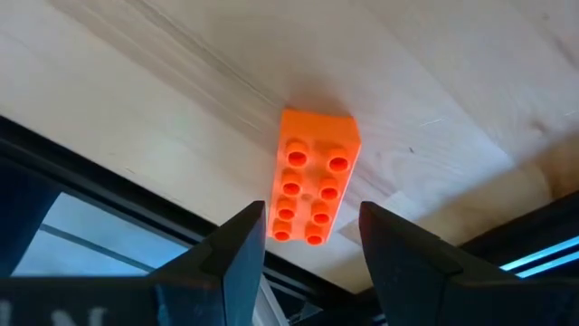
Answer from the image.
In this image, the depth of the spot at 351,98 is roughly 13.0 cm.
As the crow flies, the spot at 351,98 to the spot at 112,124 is 11.5 cm.
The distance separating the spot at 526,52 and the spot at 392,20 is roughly 5.8 cm.
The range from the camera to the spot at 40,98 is 13.6 cm.
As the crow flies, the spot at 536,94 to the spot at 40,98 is 22.4 cm.
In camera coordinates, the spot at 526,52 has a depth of 11.7 cm.
